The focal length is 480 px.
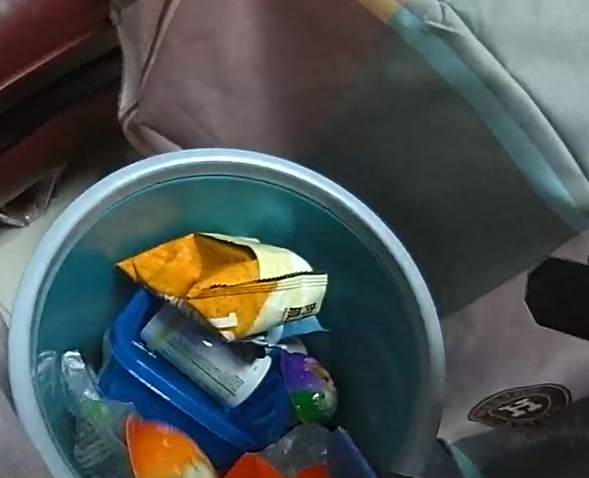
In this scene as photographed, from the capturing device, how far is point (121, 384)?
242 mm

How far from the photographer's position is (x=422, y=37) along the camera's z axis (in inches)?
9.59

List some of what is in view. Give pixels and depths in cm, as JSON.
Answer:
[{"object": "plaid quilt", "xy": [479, 35], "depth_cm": 23.2}, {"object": "blue plastic tub", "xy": [169, 398], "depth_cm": 23.2}, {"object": "orange-and-white snack bag", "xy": [231, 282], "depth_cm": 24.7}, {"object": "round blue trash bin", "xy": [30, 298], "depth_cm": 19.9}]

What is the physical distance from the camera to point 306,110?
1.067 feet

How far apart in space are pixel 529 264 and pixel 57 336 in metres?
0.282

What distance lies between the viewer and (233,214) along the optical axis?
32.0cm

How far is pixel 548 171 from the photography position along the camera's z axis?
22.7cm

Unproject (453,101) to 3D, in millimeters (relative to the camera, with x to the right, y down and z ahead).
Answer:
(92, -77, 250)

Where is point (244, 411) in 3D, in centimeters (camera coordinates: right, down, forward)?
(-3.1, 11.8, 31.3)

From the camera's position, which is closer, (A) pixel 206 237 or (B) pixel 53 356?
(B) pixel 53 356

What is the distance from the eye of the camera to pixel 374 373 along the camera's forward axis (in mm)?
315

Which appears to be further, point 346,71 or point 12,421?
point 346,71

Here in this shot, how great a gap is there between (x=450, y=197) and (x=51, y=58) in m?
0.391

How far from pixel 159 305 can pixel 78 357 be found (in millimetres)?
67

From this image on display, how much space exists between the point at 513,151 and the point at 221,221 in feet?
0.637

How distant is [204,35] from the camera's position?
0.995 feet

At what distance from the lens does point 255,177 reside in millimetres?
296
